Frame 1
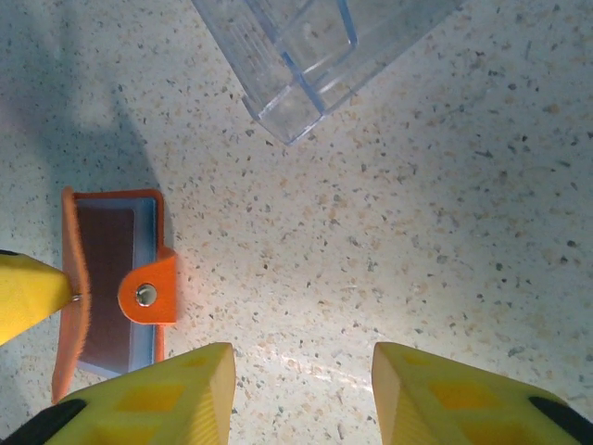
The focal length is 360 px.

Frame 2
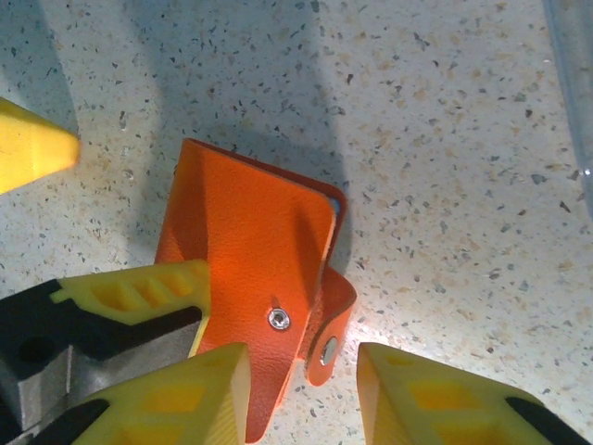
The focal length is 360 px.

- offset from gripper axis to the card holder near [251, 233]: 0.7 inches left; 0.5 inches up.
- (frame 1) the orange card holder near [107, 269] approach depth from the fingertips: 3.8 inches.
